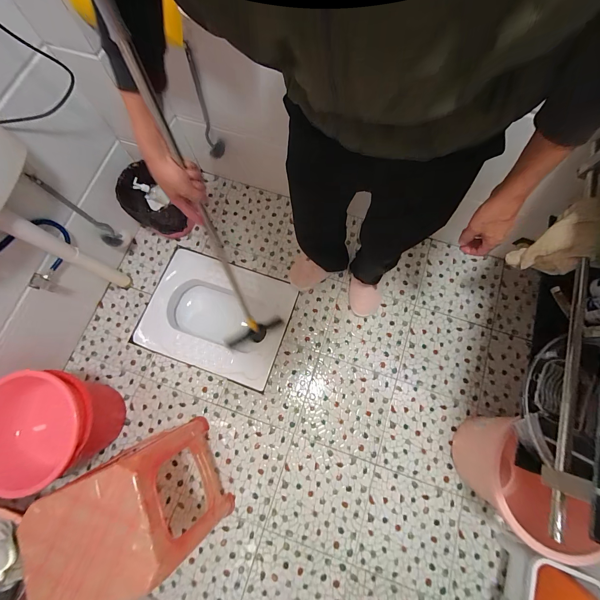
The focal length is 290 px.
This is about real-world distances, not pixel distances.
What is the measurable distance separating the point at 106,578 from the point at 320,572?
64.7cm

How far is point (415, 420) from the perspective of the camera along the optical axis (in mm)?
1040

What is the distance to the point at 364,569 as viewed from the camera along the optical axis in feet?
2.996

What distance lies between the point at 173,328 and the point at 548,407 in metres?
1.175

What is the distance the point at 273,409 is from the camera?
1054mm

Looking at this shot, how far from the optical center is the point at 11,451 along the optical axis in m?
0.807

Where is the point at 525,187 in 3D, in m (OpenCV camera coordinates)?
(0.313, -0.157, 0.405)

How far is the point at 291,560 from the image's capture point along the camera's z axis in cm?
91.9

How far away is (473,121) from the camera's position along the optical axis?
369mm

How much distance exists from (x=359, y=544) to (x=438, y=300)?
2.895 feet

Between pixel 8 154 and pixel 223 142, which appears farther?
pixel 223 142

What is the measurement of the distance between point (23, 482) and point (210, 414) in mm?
518

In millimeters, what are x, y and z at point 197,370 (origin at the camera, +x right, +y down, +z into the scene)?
(-389, 267, 1101)

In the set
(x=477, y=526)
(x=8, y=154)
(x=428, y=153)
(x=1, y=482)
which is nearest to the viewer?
(x=428, y=153)

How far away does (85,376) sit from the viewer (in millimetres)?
1083

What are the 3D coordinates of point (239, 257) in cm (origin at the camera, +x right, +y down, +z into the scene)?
(-25.2, -17.7, 121.6)

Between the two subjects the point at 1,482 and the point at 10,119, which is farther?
the point at 1,482

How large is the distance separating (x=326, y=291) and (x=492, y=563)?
1030mm

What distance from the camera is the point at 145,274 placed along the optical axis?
121.0 cm

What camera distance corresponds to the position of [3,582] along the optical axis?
0.686 m

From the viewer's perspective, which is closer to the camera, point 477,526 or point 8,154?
point 8,154

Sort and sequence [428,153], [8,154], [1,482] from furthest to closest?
[1,482] > [8,154] > [428,153]

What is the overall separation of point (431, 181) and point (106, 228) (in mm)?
1097
